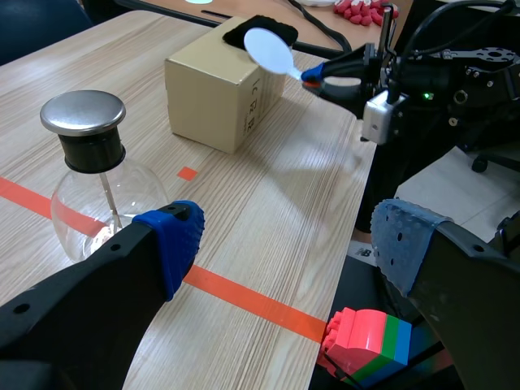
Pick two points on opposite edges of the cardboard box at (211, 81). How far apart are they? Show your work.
Real size ≈ 12.9 cm
Endpoints: (186, 46), (250, 134)
Apparent size = √((250 − 186)² + (134 − 46)²) = 109 px
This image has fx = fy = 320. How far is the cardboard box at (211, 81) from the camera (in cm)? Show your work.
Distance from the camera = focal length × real size ÷ apparent size = 320 × 12.9 ÷ 109 = 37.9 cm
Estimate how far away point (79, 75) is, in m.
0.495
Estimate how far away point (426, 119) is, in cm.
37.6
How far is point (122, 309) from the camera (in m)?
0.085
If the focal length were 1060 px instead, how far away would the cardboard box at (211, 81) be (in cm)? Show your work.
Distance from the camera = focal length × real size ÷ apparent size = 1060 × 12.9 ÷ 109 = 125.4 cm
